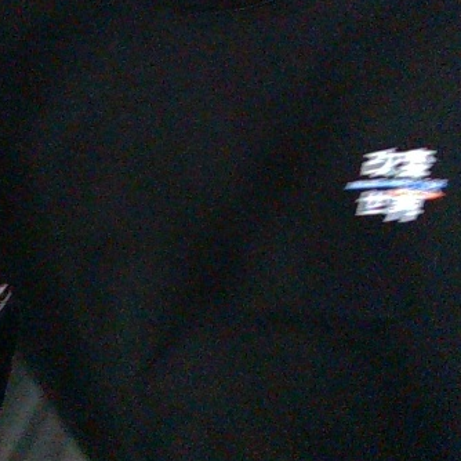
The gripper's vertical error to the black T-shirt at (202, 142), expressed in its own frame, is 30 millimeters down.
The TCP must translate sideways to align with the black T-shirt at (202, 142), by 3 millimeters left.
